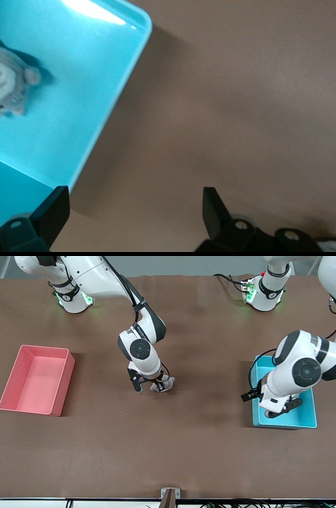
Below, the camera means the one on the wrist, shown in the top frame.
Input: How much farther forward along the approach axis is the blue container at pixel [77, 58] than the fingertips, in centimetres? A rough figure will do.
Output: About 16 centimetres
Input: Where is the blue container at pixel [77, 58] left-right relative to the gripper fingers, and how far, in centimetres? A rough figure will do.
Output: Left 9 centimetres
